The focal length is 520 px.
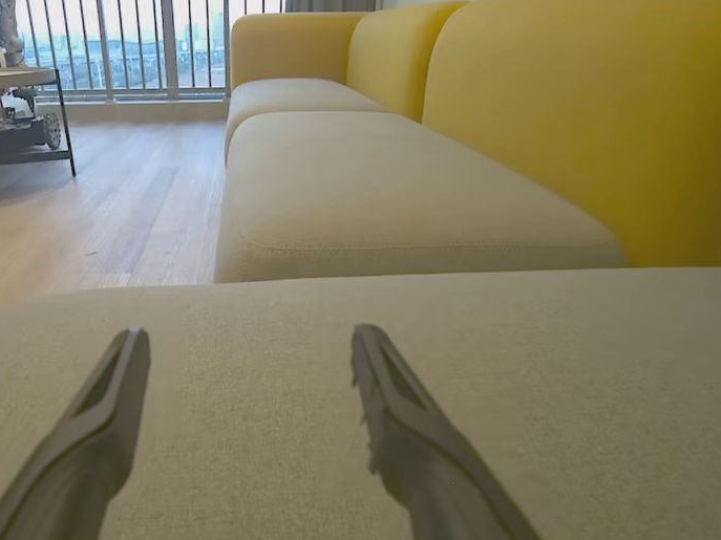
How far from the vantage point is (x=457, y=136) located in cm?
142.3

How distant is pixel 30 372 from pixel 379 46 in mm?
2036

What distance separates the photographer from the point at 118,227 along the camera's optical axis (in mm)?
1561

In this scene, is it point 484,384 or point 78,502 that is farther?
point 484,384

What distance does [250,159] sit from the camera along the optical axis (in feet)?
3.437

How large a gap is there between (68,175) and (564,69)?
198.1 cm

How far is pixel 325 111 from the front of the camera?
1.529 m

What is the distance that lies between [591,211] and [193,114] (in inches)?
121.23

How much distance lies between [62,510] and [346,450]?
24.3 cm

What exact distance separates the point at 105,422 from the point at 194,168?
2321 mm

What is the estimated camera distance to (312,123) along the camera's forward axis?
1.359m

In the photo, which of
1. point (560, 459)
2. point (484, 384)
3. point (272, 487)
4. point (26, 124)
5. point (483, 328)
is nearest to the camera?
point (272, 487)

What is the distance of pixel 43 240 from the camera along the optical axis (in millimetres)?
1436

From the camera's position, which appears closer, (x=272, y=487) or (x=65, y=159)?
(x=272, y=487)

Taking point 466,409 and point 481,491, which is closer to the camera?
point 481,491

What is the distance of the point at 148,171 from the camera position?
2153mm

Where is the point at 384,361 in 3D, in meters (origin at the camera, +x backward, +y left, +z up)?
(-0.095, -0.004, -0.016)

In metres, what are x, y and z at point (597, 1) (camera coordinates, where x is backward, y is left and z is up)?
(-0.942, -0.392, 0.452)

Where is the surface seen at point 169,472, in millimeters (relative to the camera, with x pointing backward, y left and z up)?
(-263, 101, -110)

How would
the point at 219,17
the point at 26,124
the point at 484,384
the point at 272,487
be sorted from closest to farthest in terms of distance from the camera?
the point at 272,487
the point at 484,384
the point at 26,124
the point at 219,17

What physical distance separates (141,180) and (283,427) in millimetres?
1992

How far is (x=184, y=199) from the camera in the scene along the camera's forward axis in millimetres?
1841

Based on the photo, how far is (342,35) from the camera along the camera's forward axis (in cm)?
257.3
